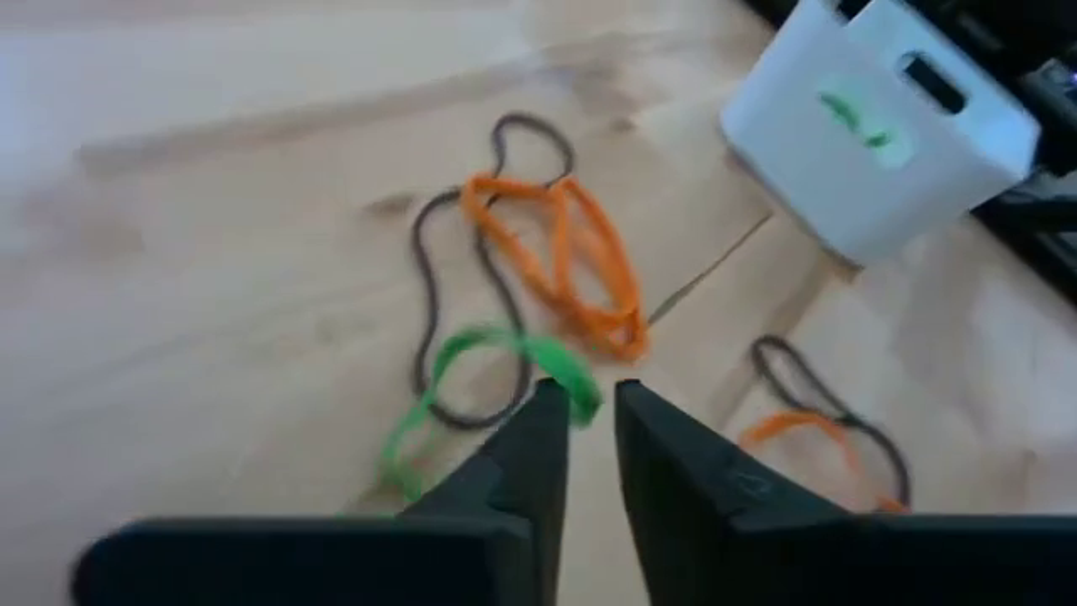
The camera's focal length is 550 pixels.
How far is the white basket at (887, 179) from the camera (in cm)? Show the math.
True size ≈ 12.6 cm
Opposite edges: (775, 39), (963, 210)
Apparent size = √((963 − 775)² + (210 − 39)²) = 254 px
Distance from the camera = focal length × true size / apparent size = 550 × 12.6 / 254 = 27.3 cm
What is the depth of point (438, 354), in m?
0.154
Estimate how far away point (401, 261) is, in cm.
16.6
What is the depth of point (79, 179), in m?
0.135
